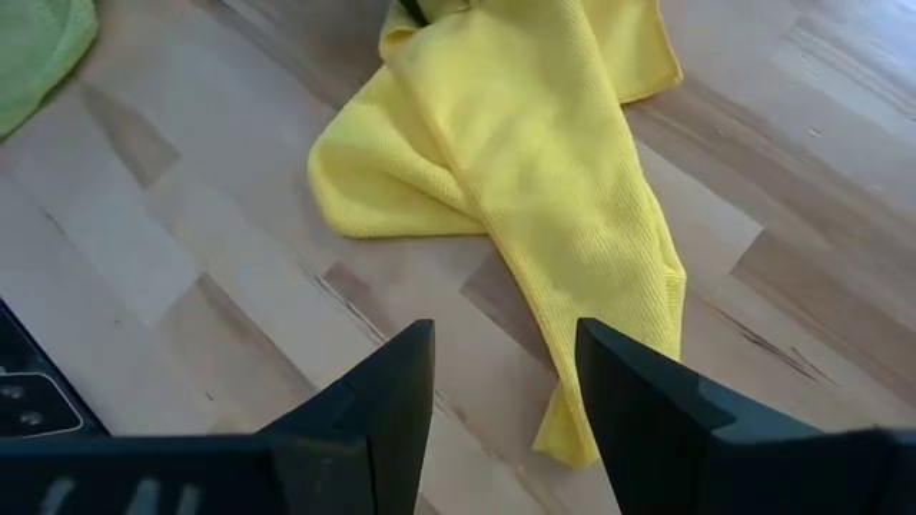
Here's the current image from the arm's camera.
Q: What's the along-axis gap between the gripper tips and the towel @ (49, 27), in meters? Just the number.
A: 0.248
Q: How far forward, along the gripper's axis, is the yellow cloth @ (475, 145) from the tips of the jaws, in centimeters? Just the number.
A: 15.6
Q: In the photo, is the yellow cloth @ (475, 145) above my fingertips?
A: yes
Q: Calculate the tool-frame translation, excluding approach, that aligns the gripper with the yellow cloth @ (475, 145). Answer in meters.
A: left: 0.006; up: 0.025
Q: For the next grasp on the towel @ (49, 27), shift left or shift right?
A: left
